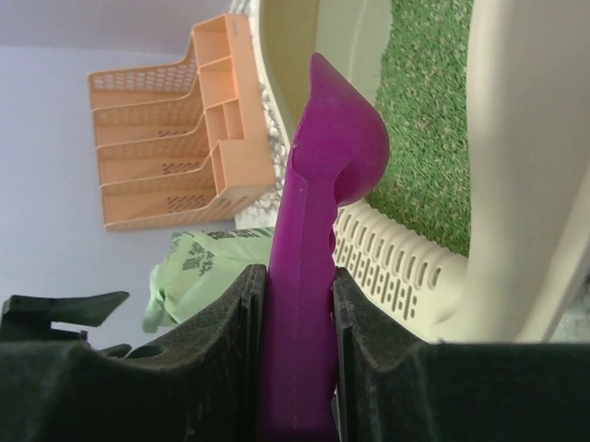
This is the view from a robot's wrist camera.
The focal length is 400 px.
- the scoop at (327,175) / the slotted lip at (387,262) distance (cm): 16
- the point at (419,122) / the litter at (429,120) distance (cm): 1
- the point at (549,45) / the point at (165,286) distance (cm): 36
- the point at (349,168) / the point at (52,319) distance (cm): 45
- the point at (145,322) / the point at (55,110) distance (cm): 63
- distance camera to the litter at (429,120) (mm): 332
